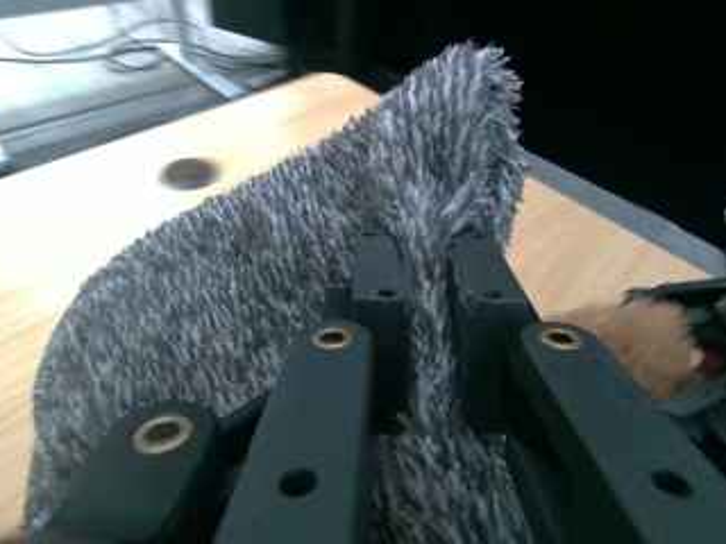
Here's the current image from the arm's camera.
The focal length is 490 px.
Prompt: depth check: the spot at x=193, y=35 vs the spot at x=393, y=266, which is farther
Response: That would be the spot at x=193, y=35.

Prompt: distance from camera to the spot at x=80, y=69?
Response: Approximately 182.5 cm.

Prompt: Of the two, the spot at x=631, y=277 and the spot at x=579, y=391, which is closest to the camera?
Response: The spot at x=579, y=391, by the look of it.

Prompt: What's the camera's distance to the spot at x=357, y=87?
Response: It's roughly 58.9 cm from the lens.

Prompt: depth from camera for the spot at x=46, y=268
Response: It's roughly 35.4 cm from the lens.

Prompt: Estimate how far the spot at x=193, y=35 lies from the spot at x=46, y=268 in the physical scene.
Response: It comes to 192.8 cm.

